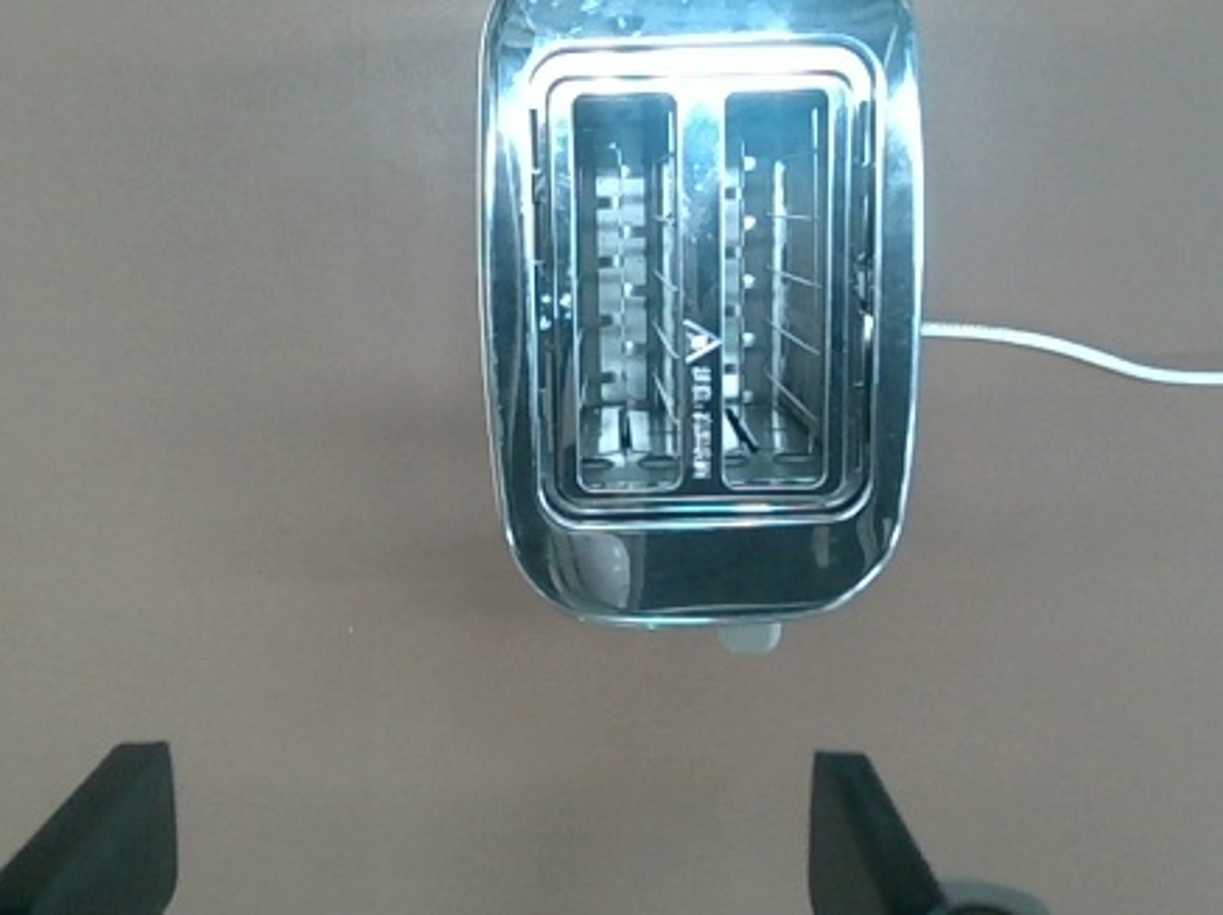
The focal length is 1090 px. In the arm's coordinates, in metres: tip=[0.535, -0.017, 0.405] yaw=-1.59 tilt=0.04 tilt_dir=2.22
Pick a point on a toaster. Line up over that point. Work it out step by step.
Toaster: at (692, 379)
Going straight down, the gripper lands at: (556, 459)
Error right in the picture ≈ 0.048 m
Error up in the picture ≈ 0.028 m
Picture right, in the arm's axes = (cos(yaw), sin(yaw)) = (cos(-1.59), sin(-1.59)) = (-0.019, -1.000)
Picture up, in the arm's axes = (-sin(yaw), cos(yaw)) = (1.000, -0.019)
Move = error right × picture right + error up × picture up = 0.048 × (-0.019, -1.000) + 0.028 × (1.000, -0.019) = (0.027, -0.049) m
Goal = tip + move = (0.535, -0.017) + (0.027, -0.049) = (0.562, -0.066) m
Distance to move = √(0.027² + (-0.049)²) = 0.056 m
Lined up to begin with (within 0.02 m)? 0.056 ≥ 0.02, so no
